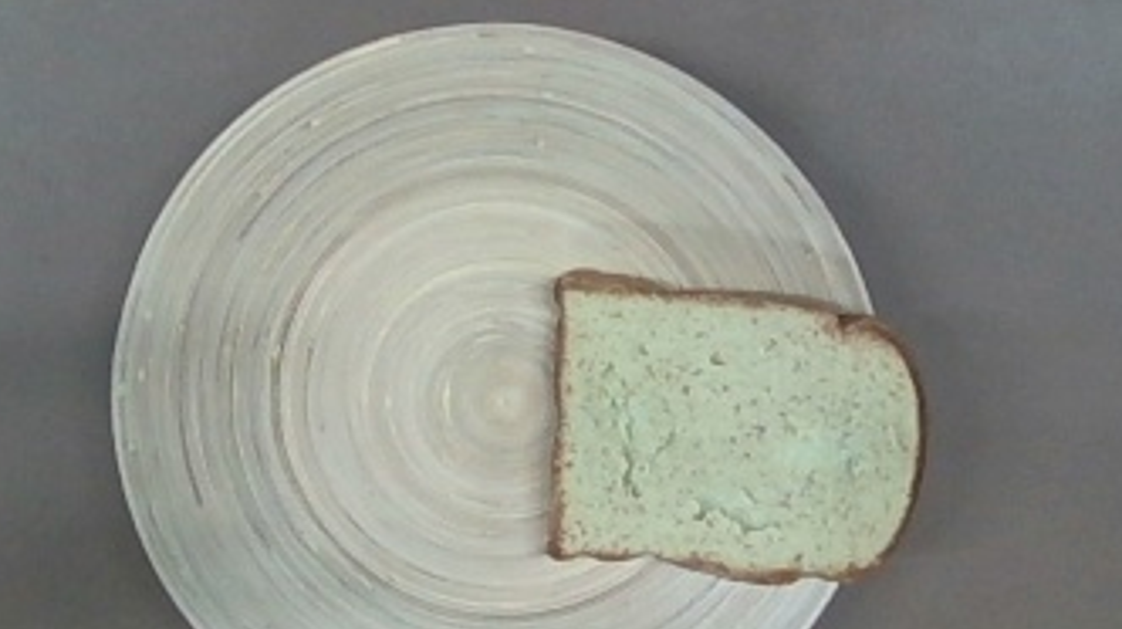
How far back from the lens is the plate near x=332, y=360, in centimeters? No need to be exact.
54 cm.

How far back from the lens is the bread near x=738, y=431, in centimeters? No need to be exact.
50 cm.

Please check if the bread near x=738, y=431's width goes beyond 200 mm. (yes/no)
No.

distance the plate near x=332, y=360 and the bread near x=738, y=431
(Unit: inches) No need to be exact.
7 in.

